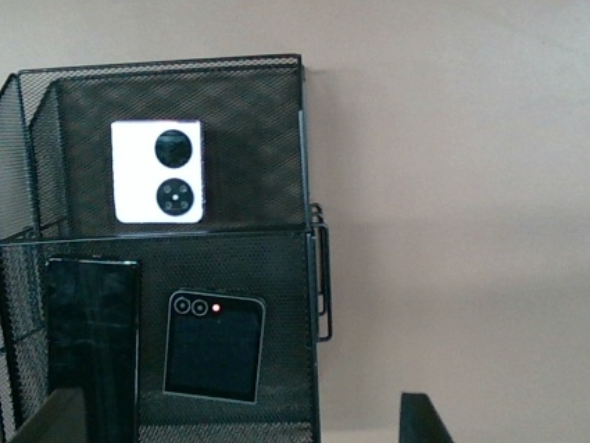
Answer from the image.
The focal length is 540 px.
**Compare the depth of the spot at pixel [115, 25] and the spot at pixel [85, 396]. Which is farther?**
the spot at pixel [115, 25]

**How far does the spot at pixel [553, 240] sit from the spot at pixel [115, 25], in cm?**
47.1 cm

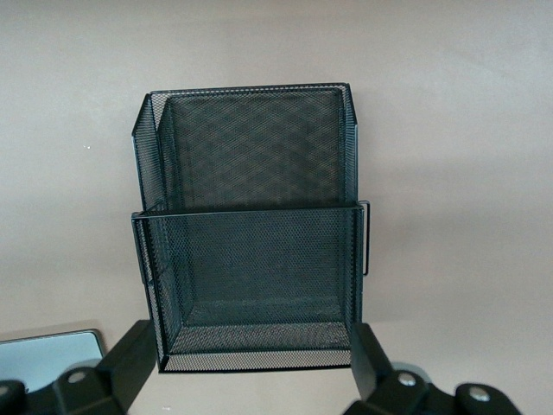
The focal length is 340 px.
**Compare the depth of the spot at pixel [491, 363] and the spot at pixel [178, 142]. Which is farther?**
the spot at pixel [491, 363]

**How far does the spot at pixel [178, 142] sit from the spot at pixel [540, 191], in cm?**
54.2 cm

